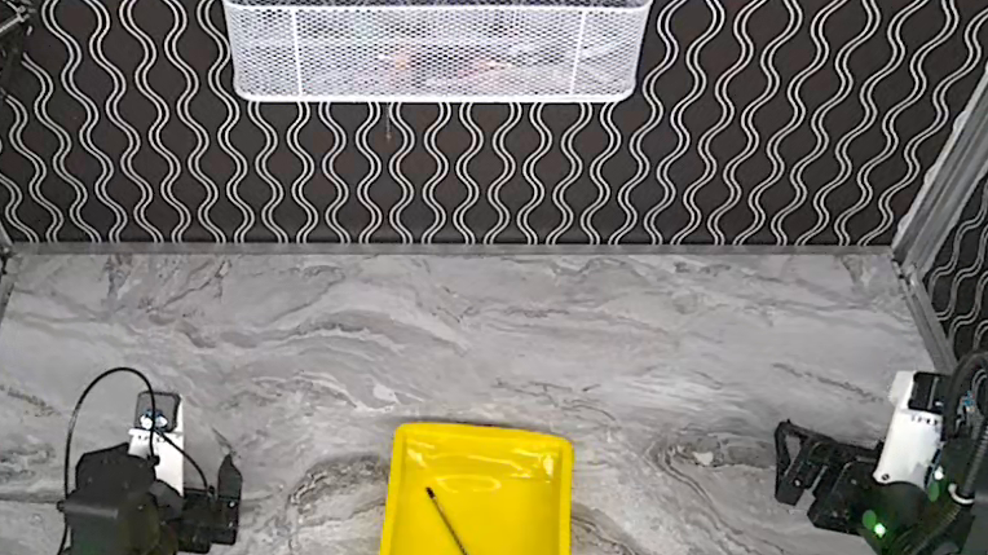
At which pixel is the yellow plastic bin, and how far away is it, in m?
(508, 497), 1.007 m
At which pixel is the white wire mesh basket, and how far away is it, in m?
(472, 20), 0.615 m
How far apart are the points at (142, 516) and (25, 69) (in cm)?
61.6
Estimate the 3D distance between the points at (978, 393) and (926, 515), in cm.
58.9
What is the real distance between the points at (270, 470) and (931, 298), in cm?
87.6
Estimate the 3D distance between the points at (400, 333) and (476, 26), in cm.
56.3
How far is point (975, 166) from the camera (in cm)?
113.1
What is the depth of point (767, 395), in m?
1.091
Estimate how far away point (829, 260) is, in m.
1.235
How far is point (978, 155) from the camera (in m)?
1.116
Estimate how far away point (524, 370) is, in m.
1.113
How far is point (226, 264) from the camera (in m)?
1.219
